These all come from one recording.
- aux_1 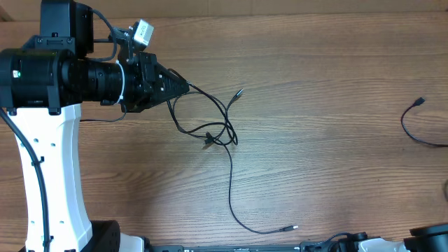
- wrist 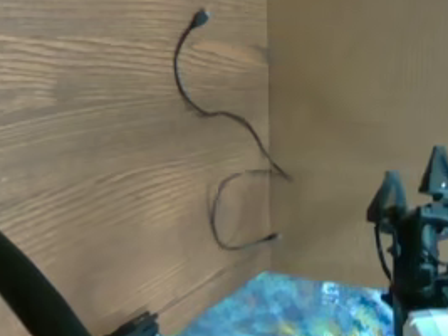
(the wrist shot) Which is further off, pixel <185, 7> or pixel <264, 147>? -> Pixel <264, 147>
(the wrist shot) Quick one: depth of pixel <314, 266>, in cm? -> 107.0 centimetres
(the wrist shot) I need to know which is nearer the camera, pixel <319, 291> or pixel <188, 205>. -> Pixel <188, 205>
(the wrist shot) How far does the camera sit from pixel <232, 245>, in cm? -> 95.7 centimetres
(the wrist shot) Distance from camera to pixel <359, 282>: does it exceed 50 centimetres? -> Yes
